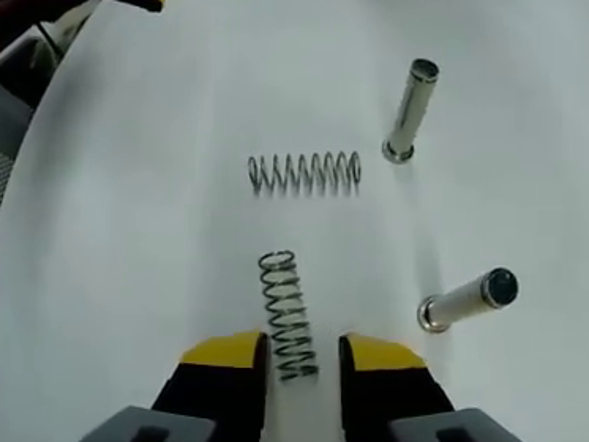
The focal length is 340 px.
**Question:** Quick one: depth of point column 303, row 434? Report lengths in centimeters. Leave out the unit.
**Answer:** 11.7

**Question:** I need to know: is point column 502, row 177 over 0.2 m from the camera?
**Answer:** Nope

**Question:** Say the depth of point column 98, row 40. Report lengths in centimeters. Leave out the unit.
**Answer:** 23.3

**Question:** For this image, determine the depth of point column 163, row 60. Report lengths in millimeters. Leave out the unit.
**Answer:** 208

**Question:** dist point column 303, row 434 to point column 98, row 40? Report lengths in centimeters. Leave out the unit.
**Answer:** 32.9

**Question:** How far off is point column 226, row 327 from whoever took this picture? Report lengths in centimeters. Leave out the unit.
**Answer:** 13.7

